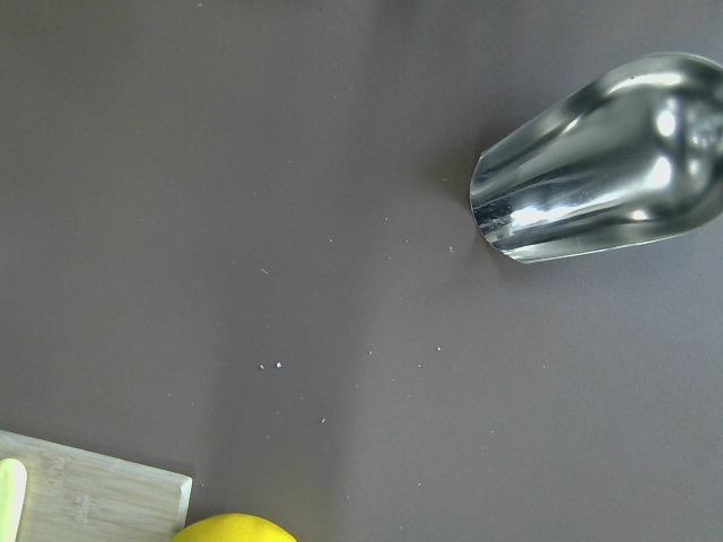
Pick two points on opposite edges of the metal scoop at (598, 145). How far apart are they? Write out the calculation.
Actual size ≈ 9.3 cm
Edge pixels: (588, 86), (616, 247)
Apparent size = √((616 - 588)² + (247 - 86)²) = 163 px
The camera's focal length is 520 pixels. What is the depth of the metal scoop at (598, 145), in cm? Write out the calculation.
Depth = focal length · actual size / apparent size = 520 · 9.3 / 163 = 29.7 cm
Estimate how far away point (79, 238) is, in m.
0.34
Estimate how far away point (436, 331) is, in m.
0.33
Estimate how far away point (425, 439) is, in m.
0.33
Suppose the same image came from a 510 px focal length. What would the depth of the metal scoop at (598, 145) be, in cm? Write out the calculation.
Depth = focal length · actual size / apparent size = 510 · 9.3 / 163 = 29.1 cm
